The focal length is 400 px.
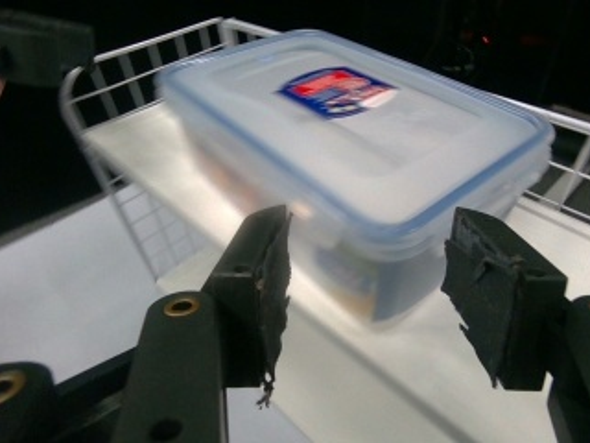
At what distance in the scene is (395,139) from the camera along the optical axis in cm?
17.9

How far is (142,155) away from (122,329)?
0.220 metres

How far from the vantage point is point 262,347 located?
76 millimetres

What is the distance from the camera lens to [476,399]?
155 millimetres

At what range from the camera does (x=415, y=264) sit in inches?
6.34

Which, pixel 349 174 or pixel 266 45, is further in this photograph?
pixel 266 45

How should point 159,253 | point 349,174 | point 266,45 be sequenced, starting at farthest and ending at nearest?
point 159,253, point 266,45, point 349,174

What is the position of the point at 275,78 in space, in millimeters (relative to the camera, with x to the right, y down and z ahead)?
(-10, -80, 226)

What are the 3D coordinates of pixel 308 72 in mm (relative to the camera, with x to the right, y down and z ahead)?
(8, -85, 230)

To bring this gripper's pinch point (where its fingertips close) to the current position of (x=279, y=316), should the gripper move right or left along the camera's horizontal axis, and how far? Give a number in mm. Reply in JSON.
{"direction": "left", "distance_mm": 22}

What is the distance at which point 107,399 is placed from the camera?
66 millimetres

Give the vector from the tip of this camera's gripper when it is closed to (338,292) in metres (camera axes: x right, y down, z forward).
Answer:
(0.002, 0.026, 0.071)

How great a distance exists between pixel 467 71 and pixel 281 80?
1.843m

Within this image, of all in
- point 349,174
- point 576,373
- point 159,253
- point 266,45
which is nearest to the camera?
point 576,373

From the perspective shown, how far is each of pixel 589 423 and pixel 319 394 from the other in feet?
1.023

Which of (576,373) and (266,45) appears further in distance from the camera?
(266,45)

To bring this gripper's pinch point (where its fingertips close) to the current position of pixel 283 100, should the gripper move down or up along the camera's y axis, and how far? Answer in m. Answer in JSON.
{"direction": "up", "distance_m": 0.068}

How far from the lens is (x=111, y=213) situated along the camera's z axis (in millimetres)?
575

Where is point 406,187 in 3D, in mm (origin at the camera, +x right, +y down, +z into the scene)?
(44, -13, 155)

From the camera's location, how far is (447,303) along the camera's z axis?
0.189m

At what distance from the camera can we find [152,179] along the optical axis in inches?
10.85

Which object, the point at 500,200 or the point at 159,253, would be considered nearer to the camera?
the point at 500,200

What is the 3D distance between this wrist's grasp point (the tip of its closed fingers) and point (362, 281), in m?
0.053

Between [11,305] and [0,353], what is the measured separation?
63mm

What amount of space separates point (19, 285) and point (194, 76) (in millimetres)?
400

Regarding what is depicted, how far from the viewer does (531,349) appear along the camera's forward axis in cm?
7.1
